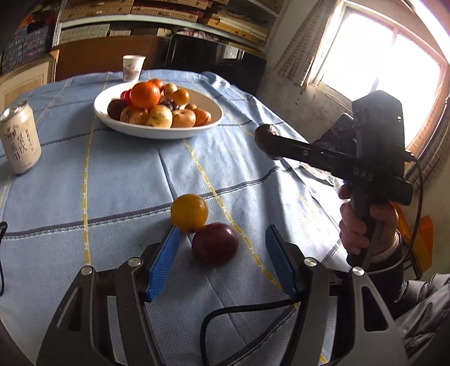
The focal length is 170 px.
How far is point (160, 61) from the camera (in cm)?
100.6
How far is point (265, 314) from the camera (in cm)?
12.0
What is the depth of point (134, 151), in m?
0.220
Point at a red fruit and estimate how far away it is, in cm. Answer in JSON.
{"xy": [215, 243], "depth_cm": 13.1}
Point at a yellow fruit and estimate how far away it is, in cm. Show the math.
Position in the image: (189, 212)
Opposite edges: (189, 193), (189, 233)
Span in the image = 233 − 193 = 40 px
Real span ≈ 3.7 cm
Depth = focal length × real span / span in the image = 170 × 3.7 / 40 = 15.7 cm
